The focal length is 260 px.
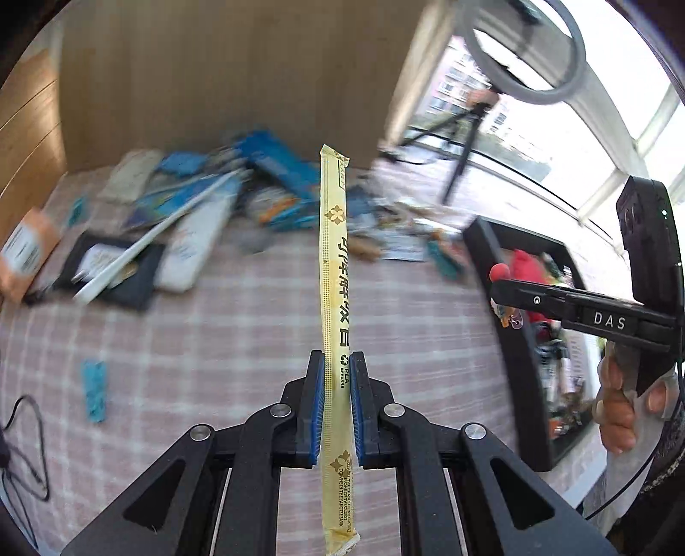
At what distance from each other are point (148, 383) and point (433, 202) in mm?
420

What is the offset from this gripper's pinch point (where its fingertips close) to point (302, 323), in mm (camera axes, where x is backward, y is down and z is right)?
(-95, -6, -31)

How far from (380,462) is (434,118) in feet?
1.921

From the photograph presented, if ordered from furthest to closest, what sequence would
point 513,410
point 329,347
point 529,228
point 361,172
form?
point 529,228 > point 361,172 > point 513,410 > point 329,347

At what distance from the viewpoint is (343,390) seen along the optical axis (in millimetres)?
109

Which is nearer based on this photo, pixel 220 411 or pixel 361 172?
pixel 220 411

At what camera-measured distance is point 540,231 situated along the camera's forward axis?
47.0 centimetres

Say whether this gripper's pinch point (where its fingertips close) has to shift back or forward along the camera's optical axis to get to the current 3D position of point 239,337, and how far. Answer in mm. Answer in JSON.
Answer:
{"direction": "forward", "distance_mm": 74}

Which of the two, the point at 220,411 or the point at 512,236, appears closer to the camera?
the point at 220,411

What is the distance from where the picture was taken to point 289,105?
0.271 metres

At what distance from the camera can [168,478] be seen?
0.044m

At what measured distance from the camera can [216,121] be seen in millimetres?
264

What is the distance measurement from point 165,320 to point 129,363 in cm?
5.2

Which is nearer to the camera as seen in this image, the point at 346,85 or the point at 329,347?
the point at 329,347

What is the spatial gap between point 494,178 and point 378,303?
0.511 m

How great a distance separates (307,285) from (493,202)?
1.420 ft

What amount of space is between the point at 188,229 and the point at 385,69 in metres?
0.307

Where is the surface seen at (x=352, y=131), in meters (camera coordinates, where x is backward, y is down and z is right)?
(-0.317, -0.220, 0.019)

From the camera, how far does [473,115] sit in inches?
11.98

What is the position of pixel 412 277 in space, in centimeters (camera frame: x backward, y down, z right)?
(-28.4, -1.4, 8.1)

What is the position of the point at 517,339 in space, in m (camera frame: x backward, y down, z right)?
(-0.247, 0.057, 0.205)

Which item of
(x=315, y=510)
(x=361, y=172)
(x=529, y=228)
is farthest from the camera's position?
(x=529, y=228)

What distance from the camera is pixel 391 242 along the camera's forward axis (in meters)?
0.298

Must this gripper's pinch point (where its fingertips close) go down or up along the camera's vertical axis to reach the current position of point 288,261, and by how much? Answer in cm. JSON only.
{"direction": "up", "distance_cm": 6.3}

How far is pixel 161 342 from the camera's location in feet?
0.595

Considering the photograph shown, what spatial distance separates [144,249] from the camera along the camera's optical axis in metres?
0.205

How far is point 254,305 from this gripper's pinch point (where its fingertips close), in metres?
0.118
